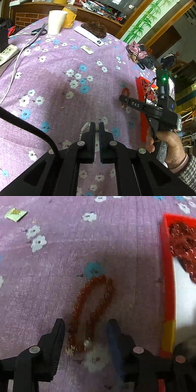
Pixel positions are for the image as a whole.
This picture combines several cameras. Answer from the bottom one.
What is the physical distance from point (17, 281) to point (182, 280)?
0.617 ft

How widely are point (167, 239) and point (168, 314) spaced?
7.3 cm

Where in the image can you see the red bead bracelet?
(92,309)

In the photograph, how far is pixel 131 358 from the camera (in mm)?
78

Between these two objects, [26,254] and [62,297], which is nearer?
[62,297]

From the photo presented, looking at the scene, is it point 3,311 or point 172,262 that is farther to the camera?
point 3,311

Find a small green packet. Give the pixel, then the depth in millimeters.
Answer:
(16, 213), 197 millimeters

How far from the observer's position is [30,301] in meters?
0.144

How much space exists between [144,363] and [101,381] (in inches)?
2.44

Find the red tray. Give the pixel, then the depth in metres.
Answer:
(169,274), 0.121 metres

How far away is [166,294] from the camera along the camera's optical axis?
131 millimetres

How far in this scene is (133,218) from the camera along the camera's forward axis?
0.175 metres

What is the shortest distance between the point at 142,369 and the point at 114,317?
68 millimetres

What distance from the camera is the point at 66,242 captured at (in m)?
0.167

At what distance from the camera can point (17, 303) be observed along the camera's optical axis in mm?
144

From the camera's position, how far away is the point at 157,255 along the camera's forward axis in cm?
15.2

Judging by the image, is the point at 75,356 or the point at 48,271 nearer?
the point at 75,356

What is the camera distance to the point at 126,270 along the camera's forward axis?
0.485 feet

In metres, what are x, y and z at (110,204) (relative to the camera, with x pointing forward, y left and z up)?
(0.189, -0.022, 0.137)

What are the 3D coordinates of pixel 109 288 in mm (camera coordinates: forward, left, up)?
(143, -12, 5)
